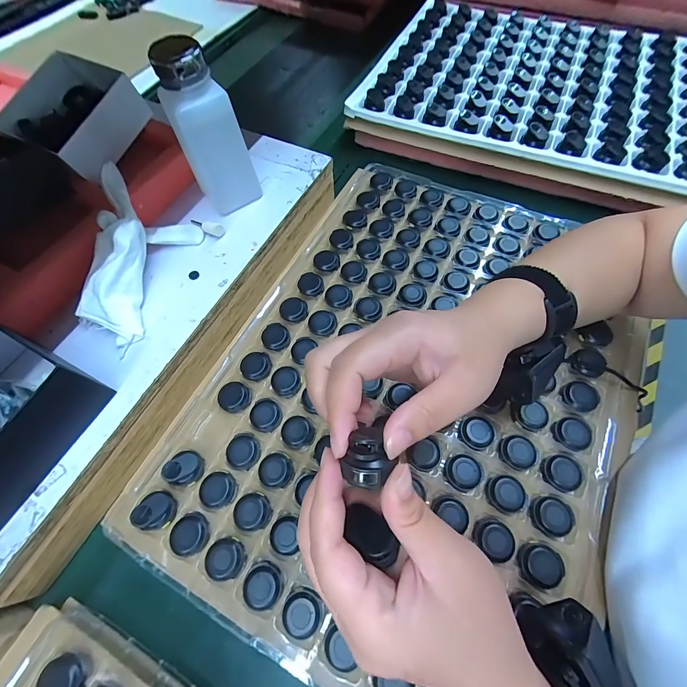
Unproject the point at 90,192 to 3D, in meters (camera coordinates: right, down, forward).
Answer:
(-0.249, -0.148, 0.324)

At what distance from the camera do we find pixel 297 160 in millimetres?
395

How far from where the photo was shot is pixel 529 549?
0.257 metres

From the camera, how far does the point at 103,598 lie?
0.268 meters

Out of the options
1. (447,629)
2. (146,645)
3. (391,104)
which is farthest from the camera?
(391,104)

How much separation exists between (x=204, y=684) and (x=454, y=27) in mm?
864

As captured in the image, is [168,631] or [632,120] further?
[632,120]

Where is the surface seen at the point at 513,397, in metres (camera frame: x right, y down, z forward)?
(0.135, 0.043, 0.261)

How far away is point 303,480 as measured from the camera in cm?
28.7

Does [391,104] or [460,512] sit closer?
[460,512]

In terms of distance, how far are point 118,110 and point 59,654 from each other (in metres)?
0.470

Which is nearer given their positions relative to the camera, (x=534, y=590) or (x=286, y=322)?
(x=534, y=590)

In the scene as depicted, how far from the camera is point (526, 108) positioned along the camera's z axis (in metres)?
0.440

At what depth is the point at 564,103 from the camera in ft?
1.451

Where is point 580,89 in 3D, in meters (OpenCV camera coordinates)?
(0.320, -0.343, 0.445)

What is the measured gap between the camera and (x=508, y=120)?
16.65 inches

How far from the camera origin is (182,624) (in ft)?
0.872

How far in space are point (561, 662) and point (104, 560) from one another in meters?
0.346

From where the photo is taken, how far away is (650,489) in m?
0.235

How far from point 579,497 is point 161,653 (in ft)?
1.147

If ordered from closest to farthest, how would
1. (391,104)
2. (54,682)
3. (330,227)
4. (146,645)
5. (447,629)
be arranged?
(447,629) < (54,682) < (146,645) < (330,227) < (391,104)

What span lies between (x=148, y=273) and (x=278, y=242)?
13.4 cm

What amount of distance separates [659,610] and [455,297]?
0.898ft
